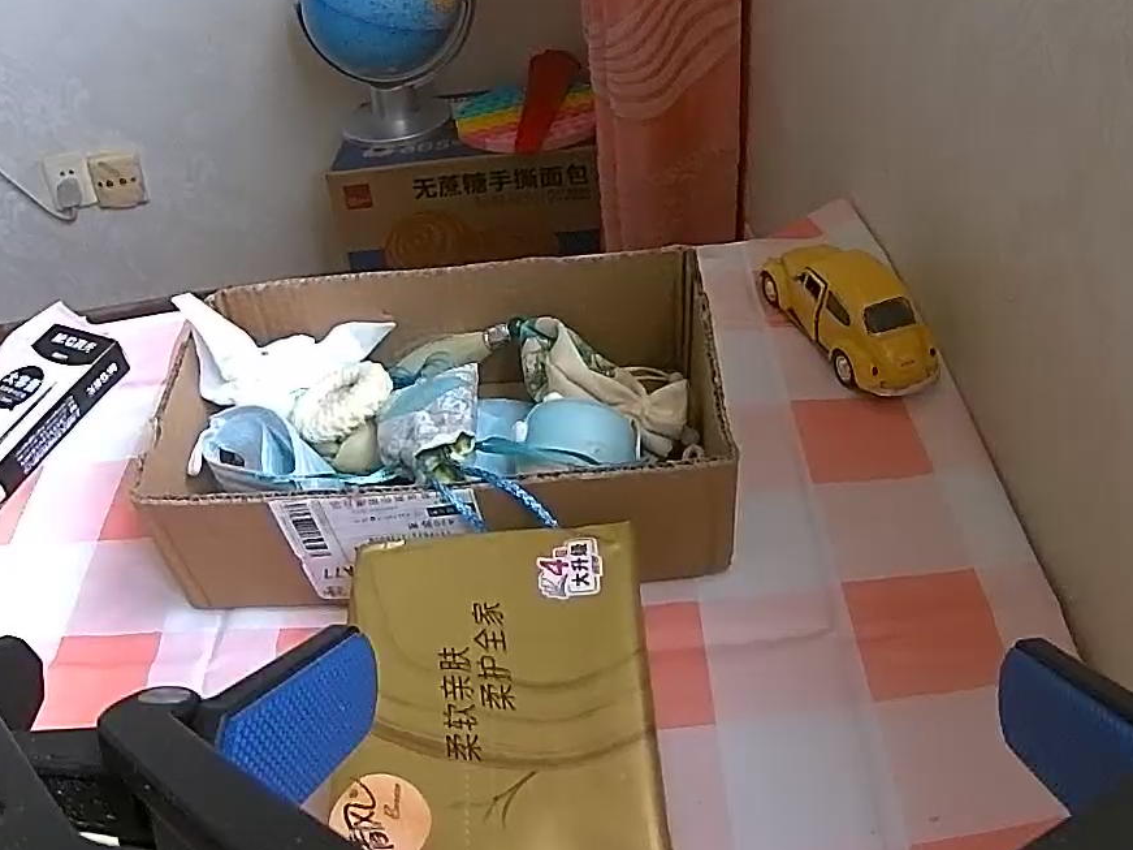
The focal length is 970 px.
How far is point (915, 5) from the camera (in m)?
0.462
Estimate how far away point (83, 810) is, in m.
0.075
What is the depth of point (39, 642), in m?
0.347
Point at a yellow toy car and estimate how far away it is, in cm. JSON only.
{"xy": [857, 314], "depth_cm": 45.0}
